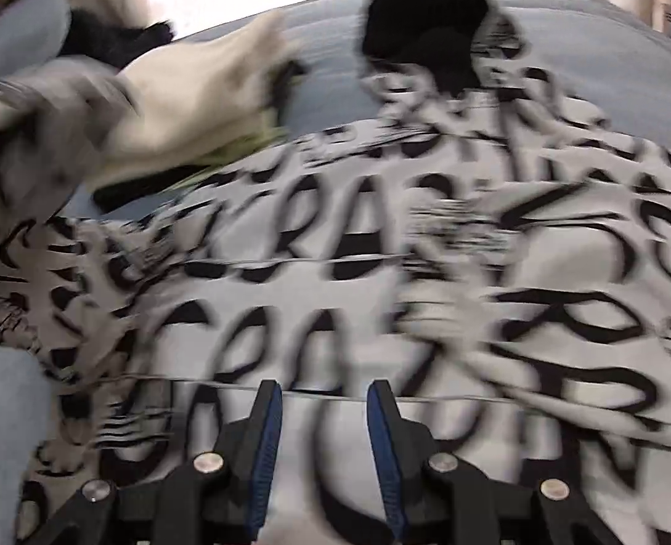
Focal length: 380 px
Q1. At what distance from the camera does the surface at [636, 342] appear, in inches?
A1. 6.3

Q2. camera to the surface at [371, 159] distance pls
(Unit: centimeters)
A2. 31.5

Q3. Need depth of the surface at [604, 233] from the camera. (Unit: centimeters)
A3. 20.2

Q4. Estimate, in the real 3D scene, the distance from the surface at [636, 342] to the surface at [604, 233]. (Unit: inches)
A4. 3.1

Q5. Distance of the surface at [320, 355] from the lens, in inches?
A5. 8.7

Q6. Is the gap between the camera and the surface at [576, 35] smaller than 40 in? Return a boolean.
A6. True

